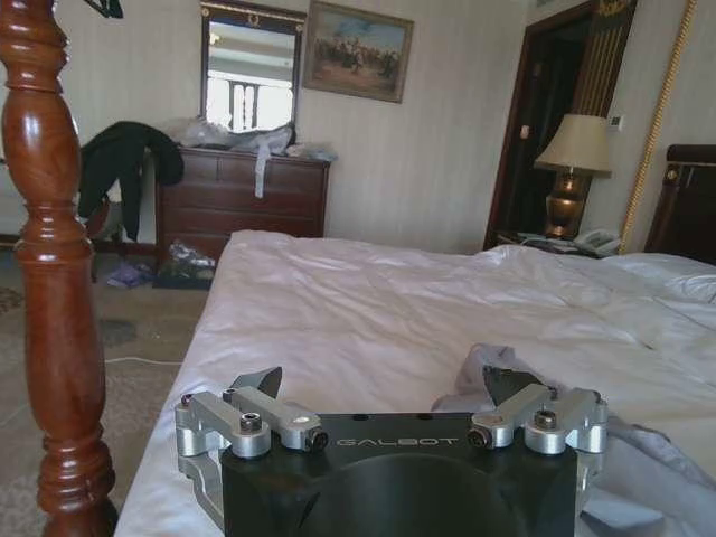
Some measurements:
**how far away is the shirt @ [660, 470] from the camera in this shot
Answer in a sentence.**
The z-distance from the camera to the shirt @ [660, 470] is 0.52 metres.

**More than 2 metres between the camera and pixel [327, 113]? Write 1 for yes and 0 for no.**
1

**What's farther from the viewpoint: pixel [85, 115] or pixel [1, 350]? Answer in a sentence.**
Comparing pixel [85, 115] with pixel [1, 350], the object at greater depth is pixel [85, 115].

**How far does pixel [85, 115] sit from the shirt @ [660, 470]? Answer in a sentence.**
The shirt @ [660, 470] and pixel [85, 115] sit about 3.79 metres from each other.

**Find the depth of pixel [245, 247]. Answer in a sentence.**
The distance between the lens and pixel [245, 247] is 1.51 metres.

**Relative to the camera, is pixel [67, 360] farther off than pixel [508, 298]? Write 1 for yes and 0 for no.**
0

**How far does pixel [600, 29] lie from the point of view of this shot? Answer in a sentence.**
The z-distance from the camera to pixel [600, 29] is 2.77 metres.

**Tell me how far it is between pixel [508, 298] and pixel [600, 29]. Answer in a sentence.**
The segment joining pixel [508, 298] and pixel [600, 29] has a length of 2.41 metres.

